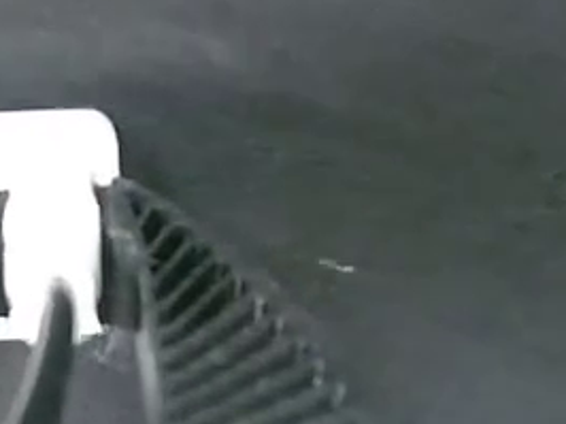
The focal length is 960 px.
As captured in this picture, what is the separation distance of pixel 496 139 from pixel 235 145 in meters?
0.035

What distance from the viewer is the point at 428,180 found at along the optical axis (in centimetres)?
13.8

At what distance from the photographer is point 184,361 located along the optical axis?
0.329 feet

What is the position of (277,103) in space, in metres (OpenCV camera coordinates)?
(-0.001, -0.015, 0.133)

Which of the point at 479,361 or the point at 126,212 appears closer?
the point at 126,212

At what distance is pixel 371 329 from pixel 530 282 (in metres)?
0.022

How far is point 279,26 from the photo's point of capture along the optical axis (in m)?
0.130

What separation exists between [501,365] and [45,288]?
65 mm

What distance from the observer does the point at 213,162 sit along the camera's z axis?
0.135m

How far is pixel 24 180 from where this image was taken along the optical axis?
4.86 inches

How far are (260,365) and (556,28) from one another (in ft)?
0.211

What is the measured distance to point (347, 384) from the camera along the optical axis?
0.317 ft

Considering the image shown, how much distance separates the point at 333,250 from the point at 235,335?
39mm

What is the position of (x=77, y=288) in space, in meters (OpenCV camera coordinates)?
(-0.026, 0.010, 0.122)

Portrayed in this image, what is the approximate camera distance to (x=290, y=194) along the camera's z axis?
0.450 feet

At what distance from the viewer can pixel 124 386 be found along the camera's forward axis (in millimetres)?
141

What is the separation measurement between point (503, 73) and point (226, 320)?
55mm

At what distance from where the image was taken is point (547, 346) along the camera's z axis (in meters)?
0.146

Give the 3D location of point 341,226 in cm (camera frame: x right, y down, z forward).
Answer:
(0.8, 0.2, 13.9)
